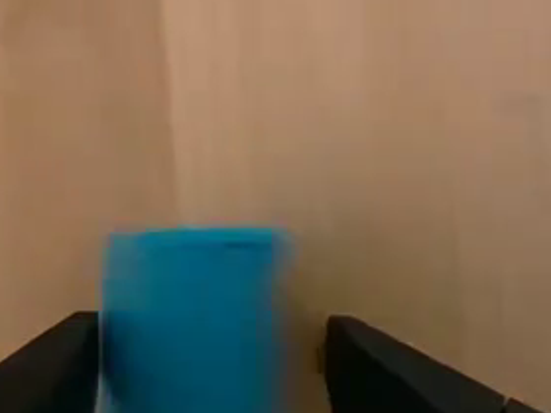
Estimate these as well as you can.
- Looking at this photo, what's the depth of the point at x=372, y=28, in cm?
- Its depth is about 11.5 cm.
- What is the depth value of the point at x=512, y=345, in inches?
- Around 4.4 in.
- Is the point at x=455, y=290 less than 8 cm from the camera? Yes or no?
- No.
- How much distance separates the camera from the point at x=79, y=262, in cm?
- About 11.5 cm from the camera.
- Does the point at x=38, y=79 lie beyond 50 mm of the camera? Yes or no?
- Yes.
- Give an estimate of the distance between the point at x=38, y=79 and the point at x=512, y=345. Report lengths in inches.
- 3.7 in
